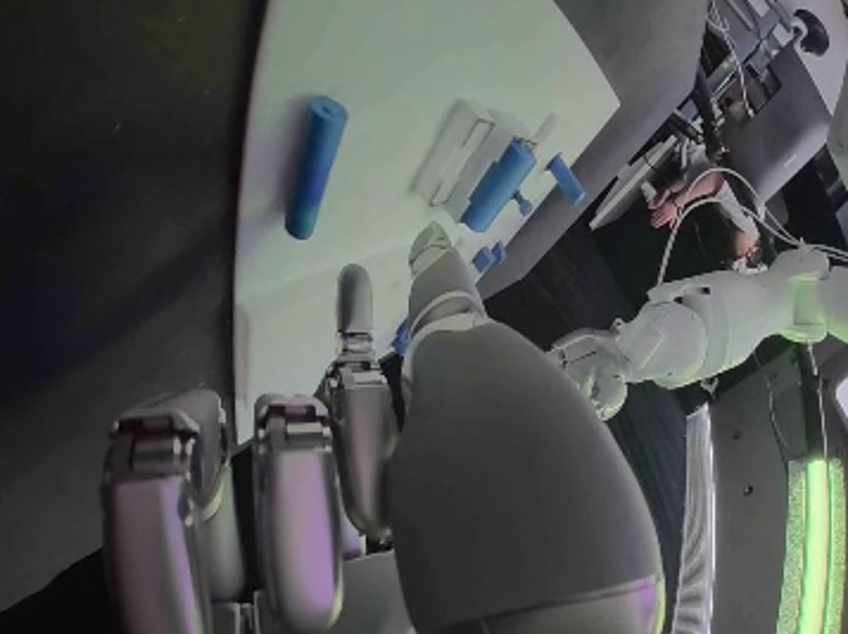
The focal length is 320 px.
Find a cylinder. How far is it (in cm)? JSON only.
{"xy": [312, 165], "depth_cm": 10.4}
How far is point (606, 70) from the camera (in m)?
0.207
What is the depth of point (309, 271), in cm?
18.2
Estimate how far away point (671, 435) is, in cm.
217.7
